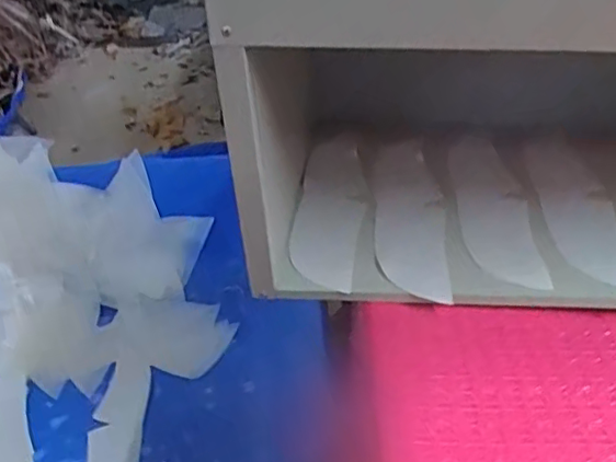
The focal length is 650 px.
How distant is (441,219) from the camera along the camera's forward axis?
1.915 feet

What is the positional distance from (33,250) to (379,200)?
615 mm

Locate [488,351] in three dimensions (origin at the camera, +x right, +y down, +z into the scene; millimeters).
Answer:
(133, 89, 475)

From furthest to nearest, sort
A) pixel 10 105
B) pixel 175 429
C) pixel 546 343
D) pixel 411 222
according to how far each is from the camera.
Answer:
1. pixel 10 105
2. pixel 175 429
3. pixel 411 222
4. pixel 546 343

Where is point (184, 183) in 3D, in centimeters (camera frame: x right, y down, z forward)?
(-18.8, -7.3, 98.7)

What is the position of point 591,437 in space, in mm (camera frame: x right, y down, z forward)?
(184, 134, 420)

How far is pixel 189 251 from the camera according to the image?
1014 millimetres

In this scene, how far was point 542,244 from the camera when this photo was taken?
55.0 centimetres

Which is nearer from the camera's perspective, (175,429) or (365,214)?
(365,214)

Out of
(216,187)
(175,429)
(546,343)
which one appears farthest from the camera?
(216,187)

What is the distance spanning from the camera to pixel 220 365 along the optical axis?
0.885 m

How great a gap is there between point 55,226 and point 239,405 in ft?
1.385

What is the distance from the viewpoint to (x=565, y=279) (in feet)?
1.693

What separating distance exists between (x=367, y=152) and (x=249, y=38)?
1.086 feet

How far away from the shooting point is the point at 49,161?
98.9cm

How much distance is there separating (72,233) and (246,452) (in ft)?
1.529

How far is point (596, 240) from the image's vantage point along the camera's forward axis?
579 millimetres

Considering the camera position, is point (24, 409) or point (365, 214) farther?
point (24, 409)

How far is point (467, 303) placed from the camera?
1.672 feet

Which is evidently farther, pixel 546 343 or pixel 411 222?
pixel 411 222

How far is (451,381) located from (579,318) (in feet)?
0.398

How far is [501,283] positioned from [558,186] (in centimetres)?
15.2

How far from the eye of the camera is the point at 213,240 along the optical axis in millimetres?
1016
